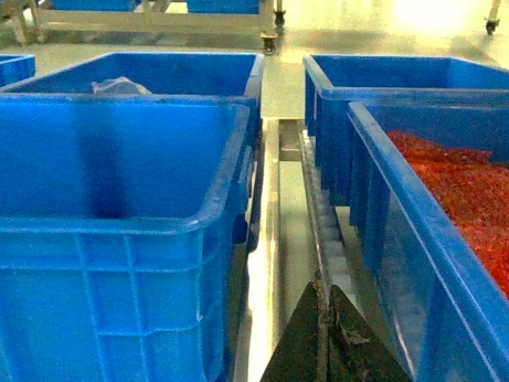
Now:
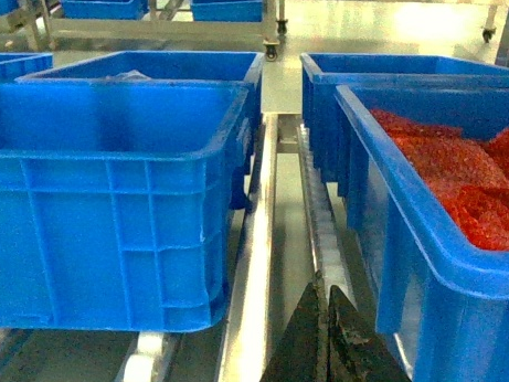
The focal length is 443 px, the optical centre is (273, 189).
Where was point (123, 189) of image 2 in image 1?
[97, 265]
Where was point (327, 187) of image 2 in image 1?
[337, 211]
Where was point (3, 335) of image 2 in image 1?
out of view
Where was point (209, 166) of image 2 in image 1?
[206, 233]
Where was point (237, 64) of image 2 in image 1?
[236, 67]
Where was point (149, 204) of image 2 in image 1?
[132, 283]
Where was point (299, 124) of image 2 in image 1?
[302, 130]
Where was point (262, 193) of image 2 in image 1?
[263, 222]
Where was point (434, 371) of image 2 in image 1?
out of view
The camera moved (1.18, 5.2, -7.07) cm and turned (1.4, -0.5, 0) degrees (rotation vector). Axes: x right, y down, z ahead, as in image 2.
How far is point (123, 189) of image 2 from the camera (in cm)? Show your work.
Match in image 1: (97, 265)
Lens distortion: small
Without the rotation = (97, 265) rotated by (-1.4, 0.5, 0) degrees = (101, 276)
Disparity in y = 276 - 189 = 87 px
Pixels from centre = 276 - 189 = 87 px
Depth = (focal length * move down - pixels from centre * move ahead) / disparity = (443 * 5.2 - 87 * (-7.07)) / 87 = (2303.6 - (-615.09)) / 87 = 2918.69 / 87 = 33.5 cm
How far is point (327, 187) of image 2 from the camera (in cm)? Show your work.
Match in image 1: (337, 211)
Lens distortion: small
Without the rotation = (337, 211) rotated by (-1.4, 0.5, 0) degrees = (341, 222)
Disparity in y = 222 - 187 = 35 px
Pixels from centre = 222 - 189 = 33 px
Depth = (focal length * move down - pixels from centre * move ahead) / disparity = (443 * 5.2 - 33 * (-7.07)) / 35 = (2303.6 - (-233.31)) / 35 = 2536.91 / 35 = 72.5 cm
